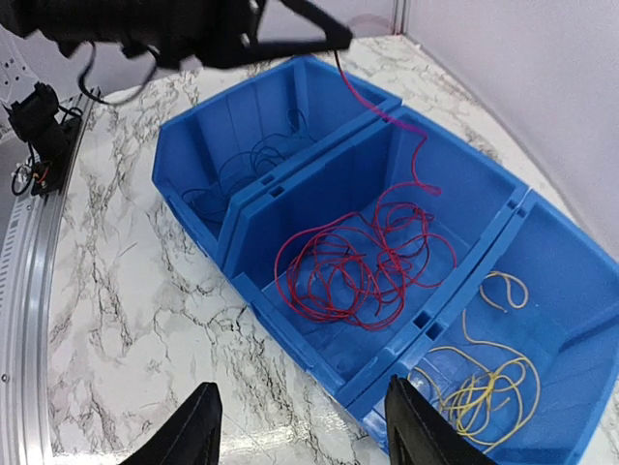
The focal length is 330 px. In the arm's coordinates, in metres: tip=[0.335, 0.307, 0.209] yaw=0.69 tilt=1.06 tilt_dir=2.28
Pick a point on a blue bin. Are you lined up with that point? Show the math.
Blue bin: pixel (228, 149)
Going straight down, the gripper lands at: (309, 422)
Error right in the image ≈ -0.091 m
Error up in the image ≈ 0.290 m
Image right, in the arm's axes = (cos(yaw), sin(yaw)) = (cos(0.69), sin(0.69)) = (0.771, 0.637)
Image up, in the arm's axes = (-sin(yaw), cos(yaw)) = (-0.637, 0.771)
Move = error right × image right + error up × image up = -0.091 × (0.771, 0.637) + 0.290 × (-0.637, 0.771) = (-0.255, 0.166) m
Goal = tip + move = (0.335, 0.307) + (-0.255, 0.166) = (0.080, 0.473) m
Length of the move = √((-0.255)² + 0.166²) = 0.304 m
Lined up (within 0.02 m)? 0.304 ≥ 0.02, so no
